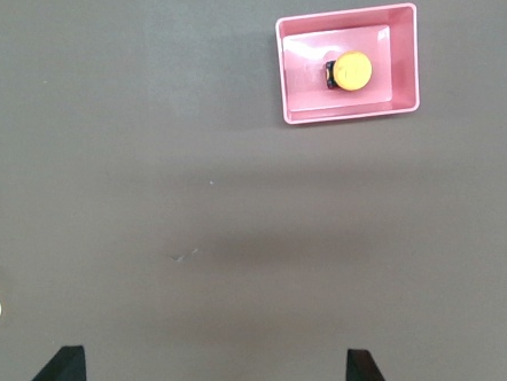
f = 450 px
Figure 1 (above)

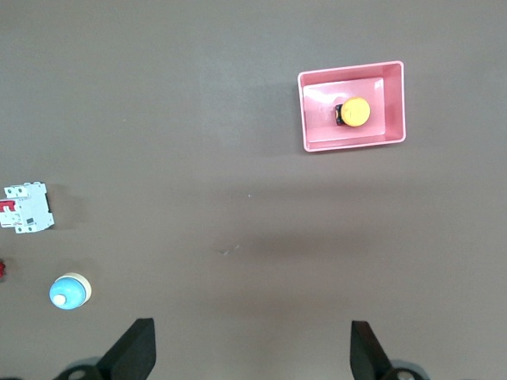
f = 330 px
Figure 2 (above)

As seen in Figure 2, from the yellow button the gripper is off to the left.
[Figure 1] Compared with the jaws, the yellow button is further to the right in the image.
